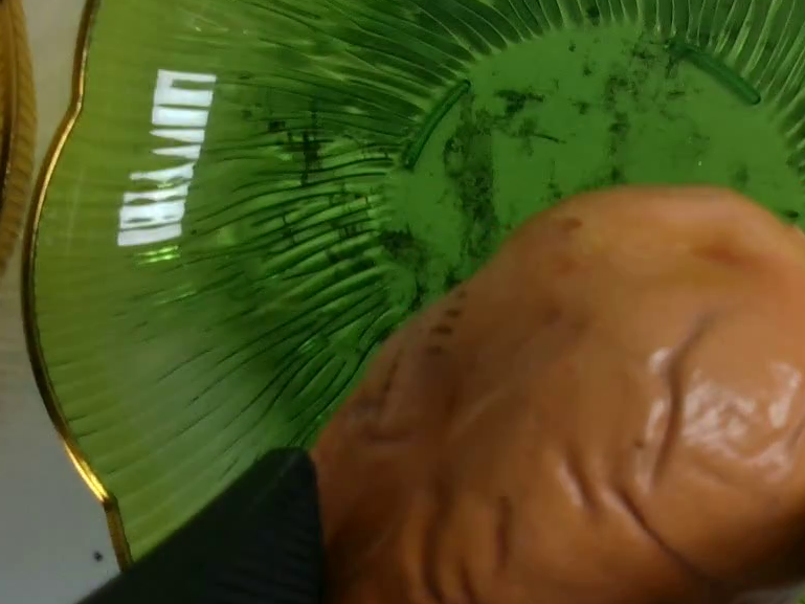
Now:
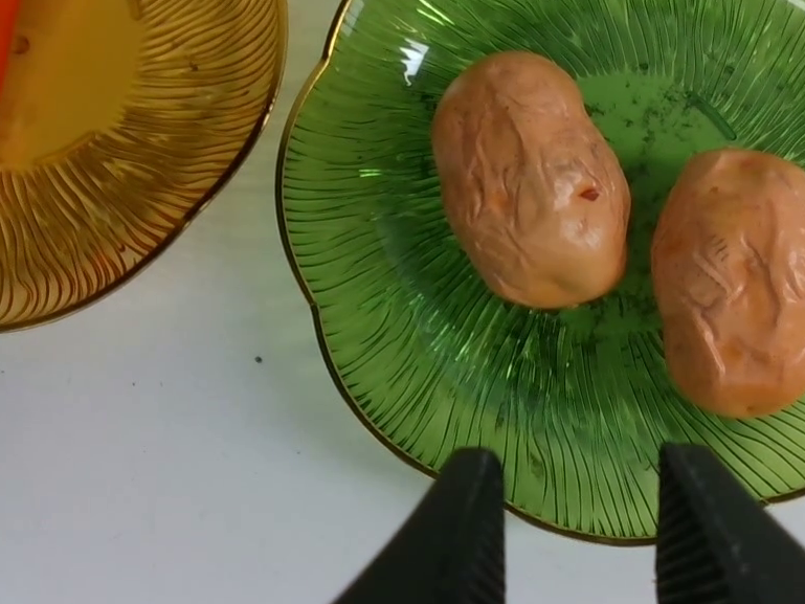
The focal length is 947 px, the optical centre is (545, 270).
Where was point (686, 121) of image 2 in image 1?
[674, 88]
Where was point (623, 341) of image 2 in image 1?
hidden
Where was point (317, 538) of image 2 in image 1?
out of view
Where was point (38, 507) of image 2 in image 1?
out of view
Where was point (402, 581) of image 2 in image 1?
on the gripper
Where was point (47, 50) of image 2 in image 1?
out of view
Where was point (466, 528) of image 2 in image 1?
on the gripper
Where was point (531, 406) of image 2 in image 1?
hidden
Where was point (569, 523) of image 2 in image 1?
out of view
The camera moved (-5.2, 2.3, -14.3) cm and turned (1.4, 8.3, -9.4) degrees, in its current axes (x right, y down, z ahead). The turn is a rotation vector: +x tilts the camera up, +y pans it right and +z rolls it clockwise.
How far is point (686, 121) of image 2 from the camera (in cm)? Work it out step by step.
Same point in image 1: (674, 88)
Lens distortion: small
With the camera's turn undone = (674, 88) rotated by (-1.4, -8.3, 9.4) degrees = (562, 126)
Shift in x = 562 - 686 = -124 px
Pixels from centre = 562 - 545 = 17 px
Depth = (focal length * move right - pixels from centre * move ahead) / shift = (947 * (-5.2) - 17 * (-14.3)) / (-124) = (-4924.4 - (-243.1)) / (-124) = -4681.3 / (-124) = 37.8 cm
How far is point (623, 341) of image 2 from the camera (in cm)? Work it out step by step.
Same point in image 1: hidden, so can't triangulate
Estimated depth: about 37.2 cm
